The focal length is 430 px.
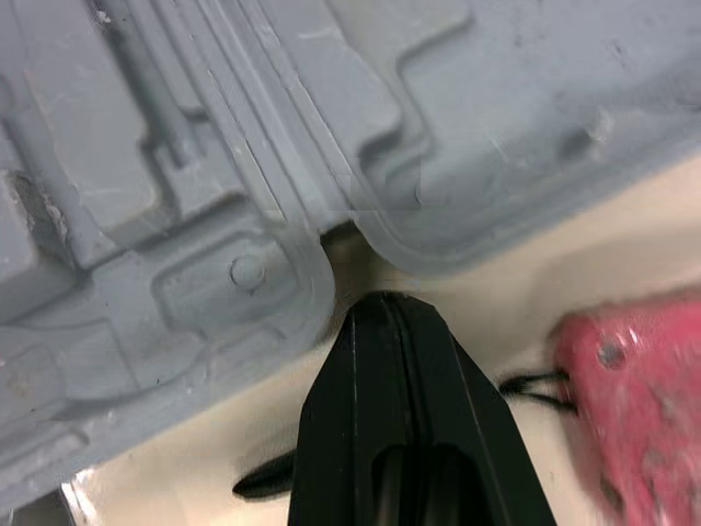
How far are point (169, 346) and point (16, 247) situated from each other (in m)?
0.039

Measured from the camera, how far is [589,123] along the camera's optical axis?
0.092m

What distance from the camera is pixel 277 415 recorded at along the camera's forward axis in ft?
0.312

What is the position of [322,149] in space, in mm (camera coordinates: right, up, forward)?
(-7, 24, 90)

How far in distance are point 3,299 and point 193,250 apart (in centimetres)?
4.3

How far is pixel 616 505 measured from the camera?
0.088 metres

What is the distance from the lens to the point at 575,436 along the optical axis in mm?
92

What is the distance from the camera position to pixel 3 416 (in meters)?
0.098

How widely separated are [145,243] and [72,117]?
33 millimetres

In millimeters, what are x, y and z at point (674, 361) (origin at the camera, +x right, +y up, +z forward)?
(65, -20, 87)

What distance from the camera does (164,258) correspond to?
0.094m

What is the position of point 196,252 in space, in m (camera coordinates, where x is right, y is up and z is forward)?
(-0.034, 0.003, 0.093)

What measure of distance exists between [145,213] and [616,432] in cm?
10.7

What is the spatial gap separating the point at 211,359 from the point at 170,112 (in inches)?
2.15

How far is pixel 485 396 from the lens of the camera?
0.217ft

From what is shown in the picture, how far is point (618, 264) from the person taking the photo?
0.094 metres

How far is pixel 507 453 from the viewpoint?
0.193ft
